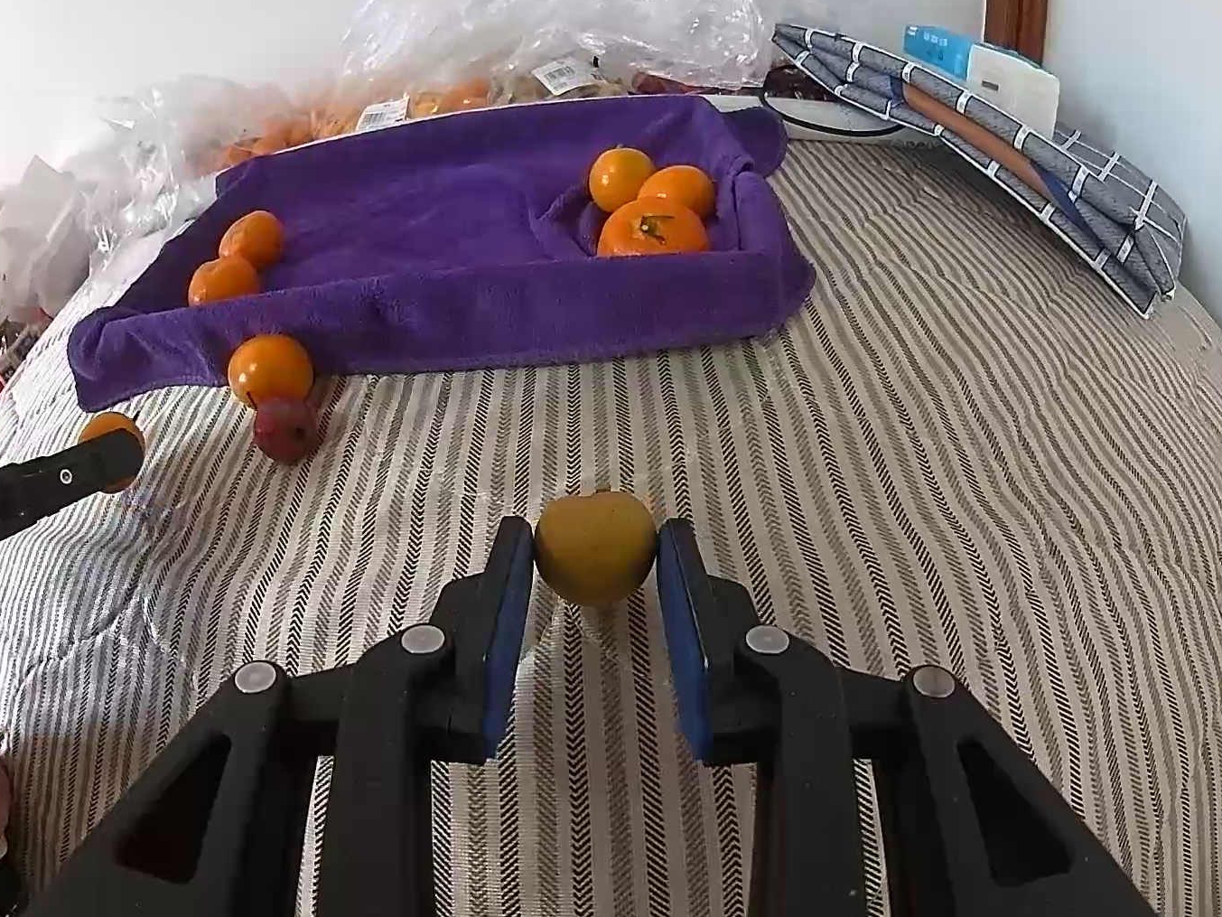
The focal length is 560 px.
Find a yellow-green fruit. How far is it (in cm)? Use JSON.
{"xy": [591, 543], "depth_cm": 11.2}
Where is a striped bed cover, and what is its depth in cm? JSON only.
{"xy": [1022, 486], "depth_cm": 14.0}
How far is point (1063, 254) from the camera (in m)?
0.233
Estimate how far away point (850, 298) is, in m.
0.213
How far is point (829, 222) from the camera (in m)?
0.261
